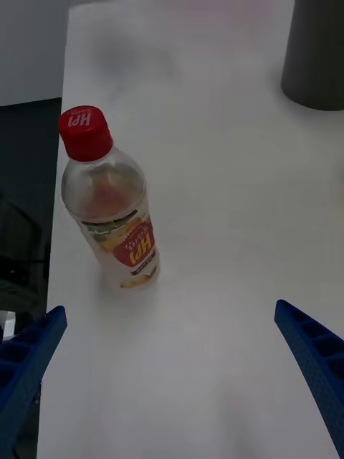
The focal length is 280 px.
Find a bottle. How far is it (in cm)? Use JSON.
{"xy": [107, 204], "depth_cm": 20.3}
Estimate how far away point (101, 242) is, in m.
0.233
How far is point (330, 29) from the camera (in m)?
0.405
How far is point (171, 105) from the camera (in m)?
0.523
